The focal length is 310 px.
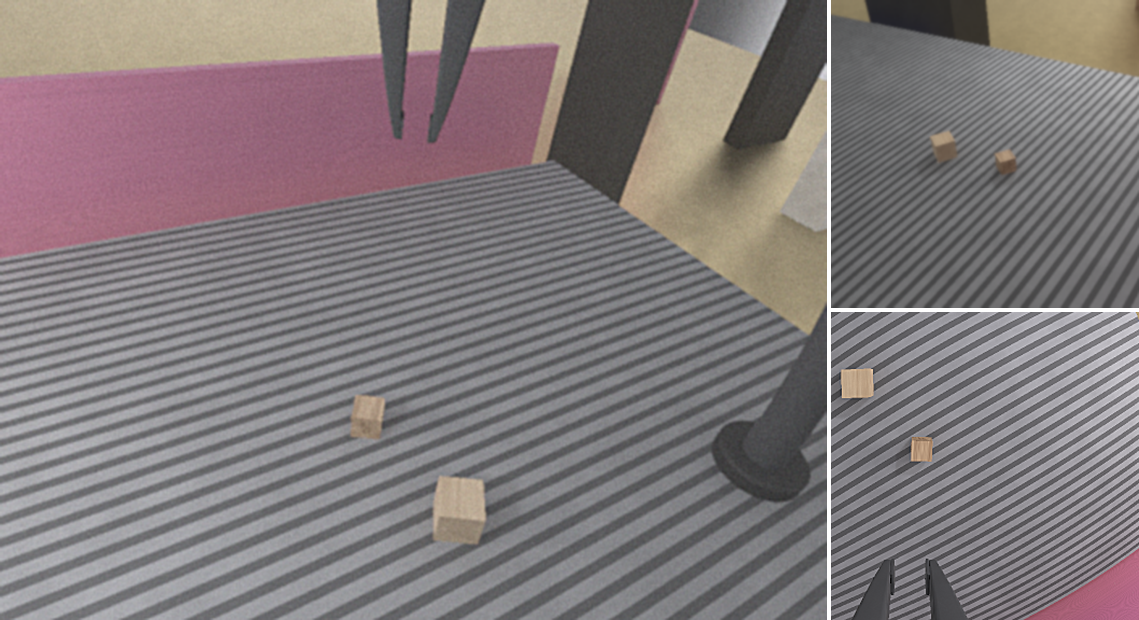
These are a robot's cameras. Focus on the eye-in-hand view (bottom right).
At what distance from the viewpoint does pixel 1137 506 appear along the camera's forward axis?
0.600 meters

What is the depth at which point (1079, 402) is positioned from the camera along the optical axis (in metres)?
0.502

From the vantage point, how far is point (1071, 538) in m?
0.580

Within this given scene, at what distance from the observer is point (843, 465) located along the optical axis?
1.444 feet

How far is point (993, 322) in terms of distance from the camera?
43.3 centimetres

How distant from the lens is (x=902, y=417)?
17.39 inches

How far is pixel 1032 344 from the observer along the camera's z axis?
1.499 feet

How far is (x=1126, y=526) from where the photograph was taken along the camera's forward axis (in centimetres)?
60.9

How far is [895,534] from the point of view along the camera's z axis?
494 millimetres

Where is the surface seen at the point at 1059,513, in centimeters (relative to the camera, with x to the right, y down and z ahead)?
(13.9, 8.5, 55.5)
